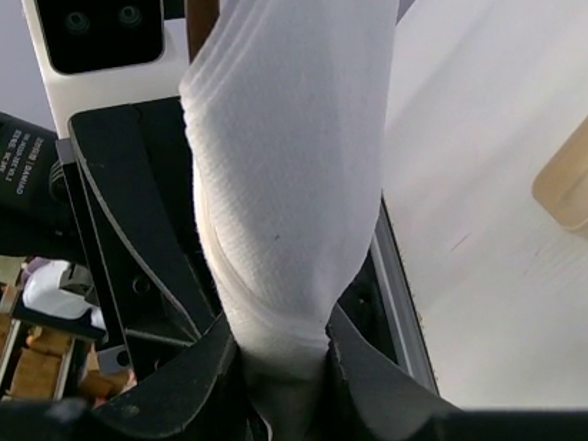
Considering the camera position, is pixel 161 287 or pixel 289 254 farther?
pixel 161 287

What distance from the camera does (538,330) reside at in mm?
300

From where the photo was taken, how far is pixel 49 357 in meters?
3.04

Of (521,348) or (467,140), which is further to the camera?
(467,140)

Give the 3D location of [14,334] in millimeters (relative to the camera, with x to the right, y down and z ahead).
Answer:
(-1517, 621, 2995)

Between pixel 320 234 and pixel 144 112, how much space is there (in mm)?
107

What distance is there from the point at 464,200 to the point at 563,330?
0.416 ft

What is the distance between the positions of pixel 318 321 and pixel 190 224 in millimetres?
80

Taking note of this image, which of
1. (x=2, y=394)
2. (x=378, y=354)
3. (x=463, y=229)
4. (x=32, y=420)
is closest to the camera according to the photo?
(x=32, y=420)

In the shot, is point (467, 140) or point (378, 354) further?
point (467, 140)

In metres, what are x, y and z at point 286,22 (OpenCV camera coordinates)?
(-0.001, -0.032, 0.090)

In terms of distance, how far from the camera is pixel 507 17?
16.52 inches

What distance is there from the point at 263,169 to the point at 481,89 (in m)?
0.36

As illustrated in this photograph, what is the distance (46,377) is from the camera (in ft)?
9.76

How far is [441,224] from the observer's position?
403 millimetres

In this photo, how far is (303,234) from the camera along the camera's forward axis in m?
0.11

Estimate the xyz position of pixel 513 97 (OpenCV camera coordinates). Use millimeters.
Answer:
(149, -83, 383)

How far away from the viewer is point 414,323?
39.3cm

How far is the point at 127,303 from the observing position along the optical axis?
19.1 cm

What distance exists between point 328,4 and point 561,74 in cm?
30.9

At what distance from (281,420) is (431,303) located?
28.1 cm

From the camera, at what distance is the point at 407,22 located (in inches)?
21.88

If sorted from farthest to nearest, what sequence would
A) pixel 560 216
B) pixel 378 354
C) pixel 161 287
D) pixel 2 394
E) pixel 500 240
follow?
pixel 2 394
pixel 500 240
pixel 560 216
pixel 161 287
pixel 378 354
